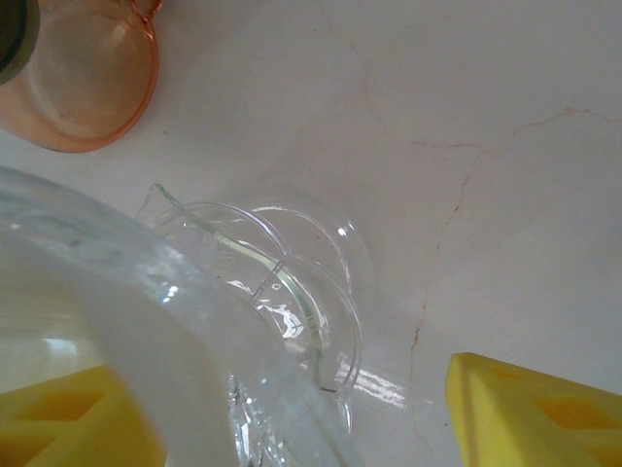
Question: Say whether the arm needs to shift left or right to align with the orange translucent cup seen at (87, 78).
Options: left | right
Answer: left

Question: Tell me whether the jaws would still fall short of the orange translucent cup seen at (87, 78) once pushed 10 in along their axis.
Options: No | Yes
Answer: No

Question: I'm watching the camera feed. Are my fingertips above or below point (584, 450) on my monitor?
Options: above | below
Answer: above

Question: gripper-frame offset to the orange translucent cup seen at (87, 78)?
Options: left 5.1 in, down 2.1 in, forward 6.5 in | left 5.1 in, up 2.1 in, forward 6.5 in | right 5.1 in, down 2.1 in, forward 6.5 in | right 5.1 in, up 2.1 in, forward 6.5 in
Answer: left 5.1 in, up 2.1 in, forward 6.5 in

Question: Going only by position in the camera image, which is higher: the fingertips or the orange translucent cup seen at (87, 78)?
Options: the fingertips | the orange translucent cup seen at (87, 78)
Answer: the orange translucent cup seen at (87, 78)

